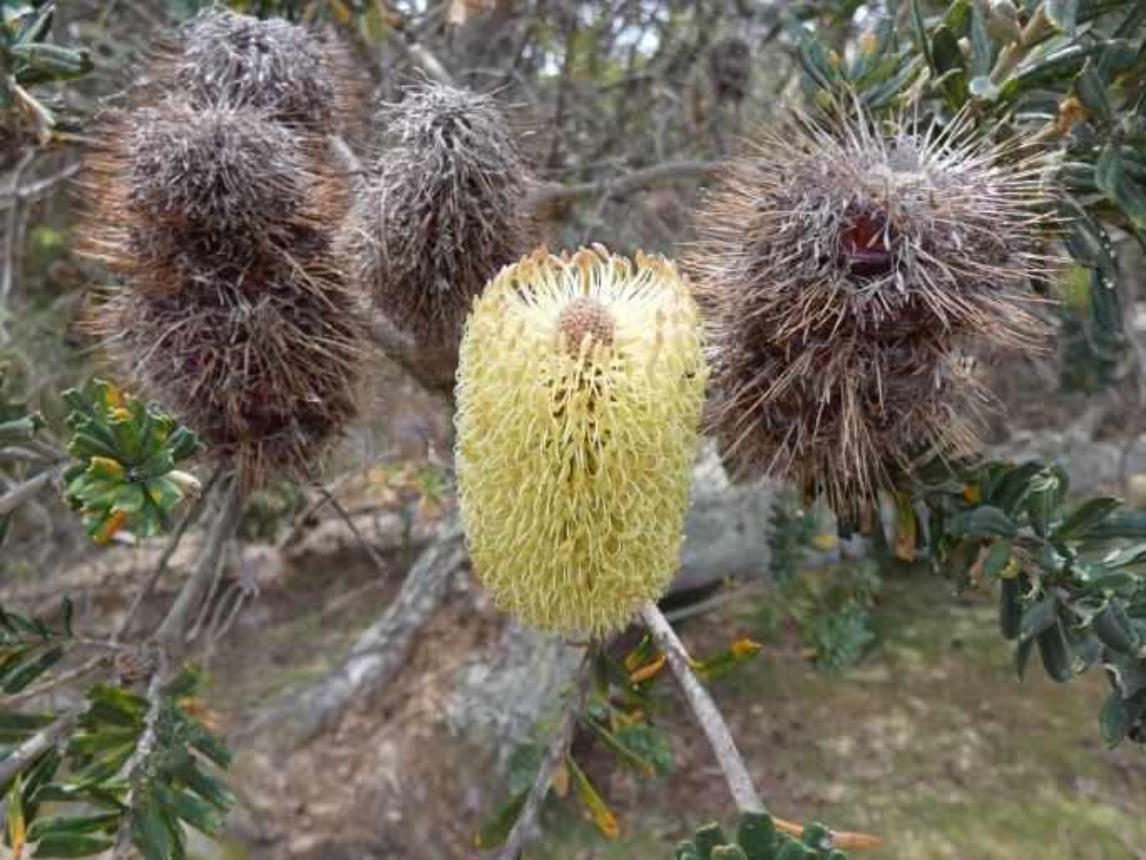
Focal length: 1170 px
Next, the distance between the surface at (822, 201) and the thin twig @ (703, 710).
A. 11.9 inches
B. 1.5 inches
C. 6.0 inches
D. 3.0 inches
C. 6.0 inches
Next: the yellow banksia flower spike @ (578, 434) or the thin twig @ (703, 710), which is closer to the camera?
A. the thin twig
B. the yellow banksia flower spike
B. the yellow banksia flower spike
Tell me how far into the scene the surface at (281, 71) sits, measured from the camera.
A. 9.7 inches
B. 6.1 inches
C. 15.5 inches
C. 15.5 inches
